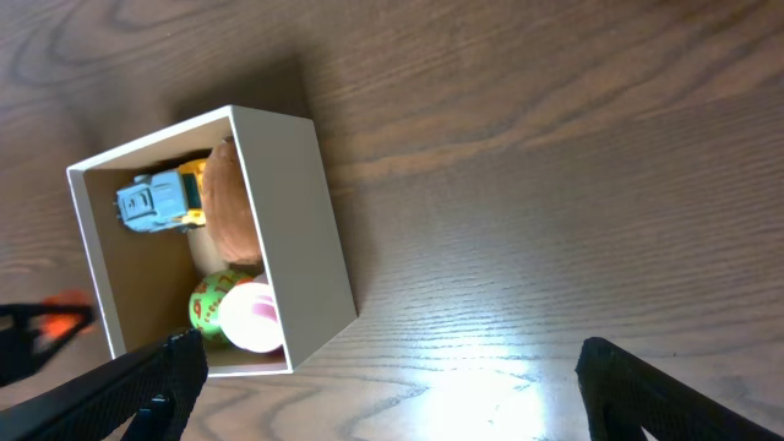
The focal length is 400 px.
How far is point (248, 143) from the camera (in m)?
0.273
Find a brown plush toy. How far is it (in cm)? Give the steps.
Position in the image: (227, 202)
Opposite edges: (213, 149), (239, 264)
Apparent size = sqrt((239 - 213)^2 + (264 - 149)^2) = 118 px
True size: about 9.0 cm
Depth = focal length * true size / apparent size = 400 * 9.0 / 118 = 30.5 cm
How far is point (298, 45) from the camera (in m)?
0.355
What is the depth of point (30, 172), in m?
0.520
